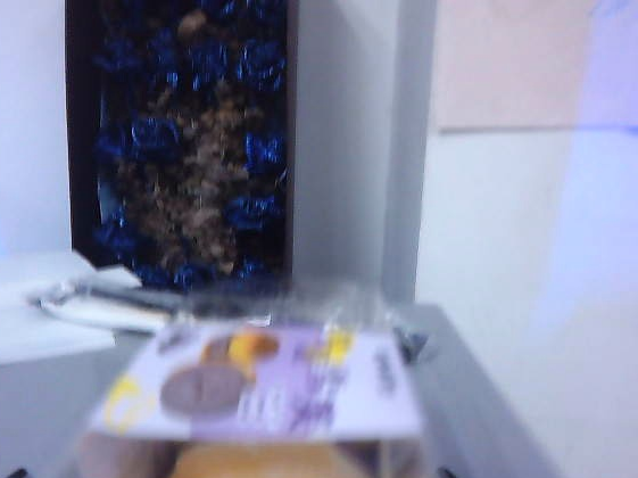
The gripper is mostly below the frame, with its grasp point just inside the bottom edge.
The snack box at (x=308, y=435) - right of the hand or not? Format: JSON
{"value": true}
